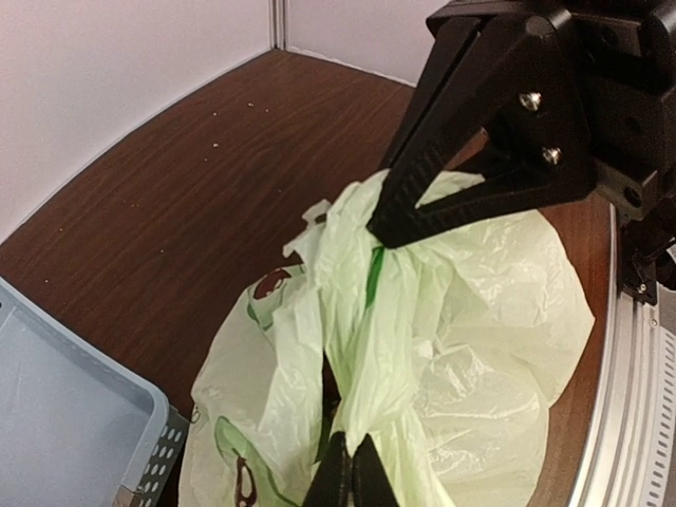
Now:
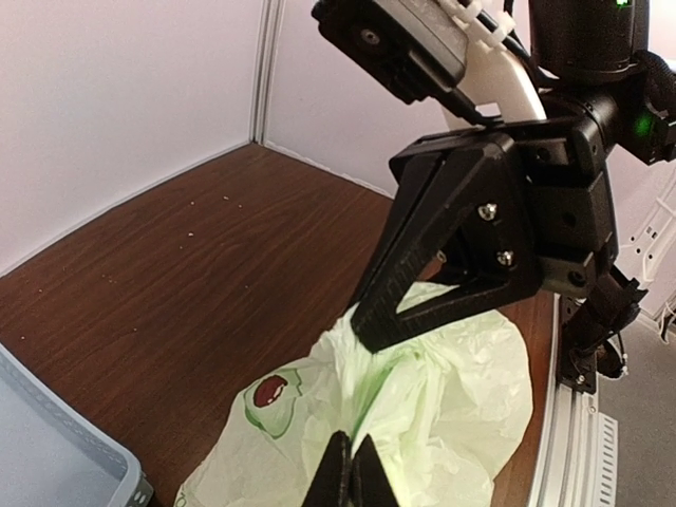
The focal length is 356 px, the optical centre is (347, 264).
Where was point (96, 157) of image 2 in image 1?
[106, 84]
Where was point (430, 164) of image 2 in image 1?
moved
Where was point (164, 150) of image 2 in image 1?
[179, 66]
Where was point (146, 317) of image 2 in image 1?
[173, 236]
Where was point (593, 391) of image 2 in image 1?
[654, 302]
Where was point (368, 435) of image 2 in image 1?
moved
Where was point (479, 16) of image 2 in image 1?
out of view
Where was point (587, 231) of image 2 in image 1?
moved
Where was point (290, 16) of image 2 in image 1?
out of view
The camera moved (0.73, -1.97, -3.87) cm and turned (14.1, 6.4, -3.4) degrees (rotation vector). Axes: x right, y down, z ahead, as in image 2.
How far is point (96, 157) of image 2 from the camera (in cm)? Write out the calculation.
In image 1: (106, 84)
Lens distortion: too large to triangulate
Depth by eye: about 45.8 cm
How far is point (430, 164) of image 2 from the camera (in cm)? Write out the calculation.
In image 1: it moved, so can't triangulate
Depth by eye: about 13.6 cm
